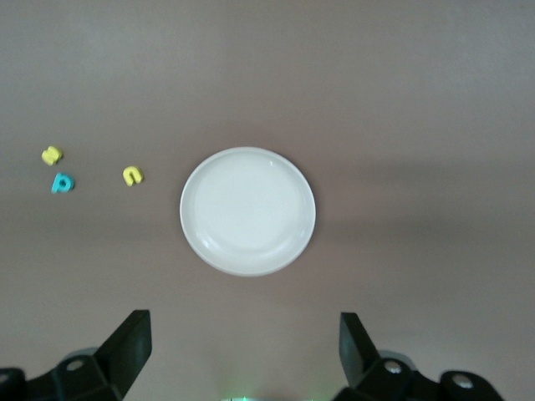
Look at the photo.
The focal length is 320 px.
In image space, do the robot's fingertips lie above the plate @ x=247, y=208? no
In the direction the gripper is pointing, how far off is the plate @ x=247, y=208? 0.331 m
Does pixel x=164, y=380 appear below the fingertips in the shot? yes
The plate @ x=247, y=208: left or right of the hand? left
